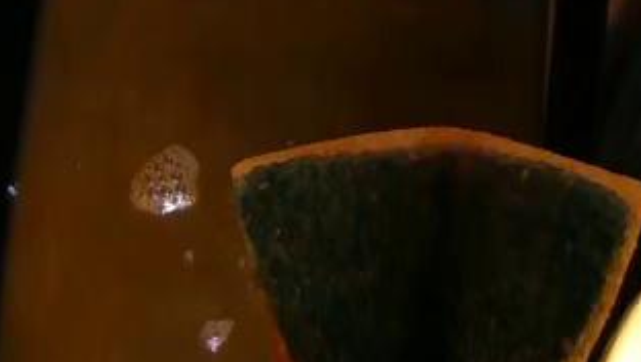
Which one is more distant from the lens: the sponge at (430, 297) or pixel (68, 56)?
pixel (68, 56)
what depth is pixel (448, 293) at
Give it in centimeters. Number only.
8.0
Find out if pixel (286, 186) is farther than 15 cm from the camera
Reply YES or NO.
NO.
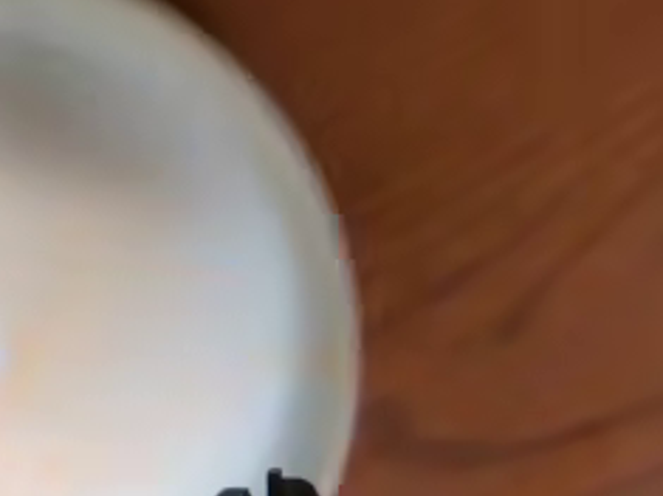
what depth is pixel (170, 494) at
Give it in centimeters. Number only.
24.4
Find out if pixel (153, 342) is farther than 10 cm from the camera
Reply YES or NO.
YES.
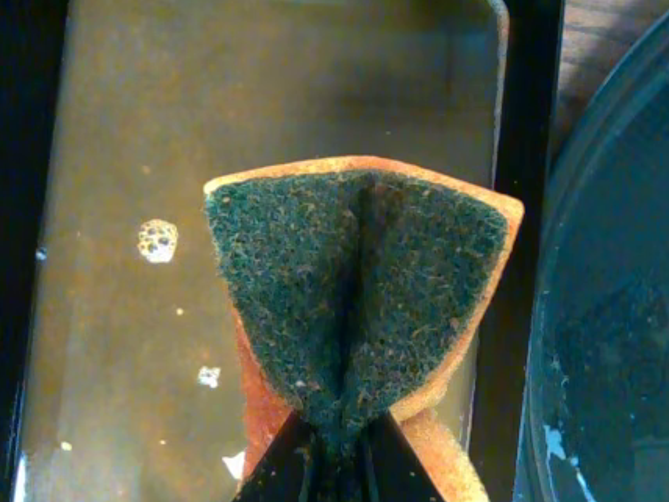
what depth is the sponge at (358, 294) at
Give it in centimeters. Number only.
8.6
Find out if the pan at (132, 155) is farther than 10 cm from the camera
Reply YES or NO.
YES.
